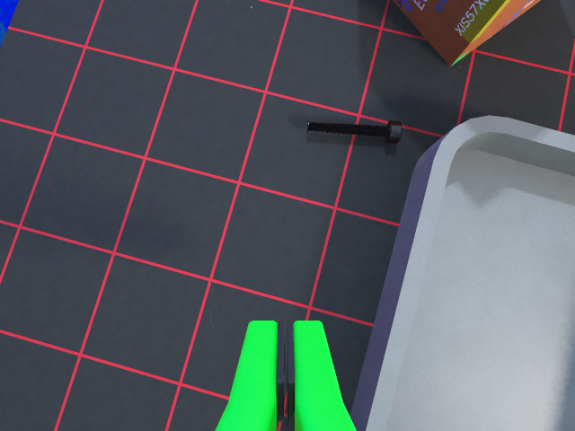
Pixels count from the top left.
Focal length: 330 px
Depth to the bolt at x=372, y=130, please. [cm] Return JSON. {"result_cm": 14.3}
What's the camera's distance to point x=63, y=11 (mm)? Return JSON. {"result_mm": 158}
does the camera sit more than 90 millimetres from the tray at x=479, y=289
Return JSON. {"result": true}
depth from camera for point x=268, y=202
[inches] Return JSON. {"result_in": 5.7}
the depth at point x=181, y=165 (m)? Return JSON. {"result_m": 0.148}
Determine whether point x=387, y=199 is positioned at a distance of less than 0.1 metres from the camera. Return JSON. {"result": false}
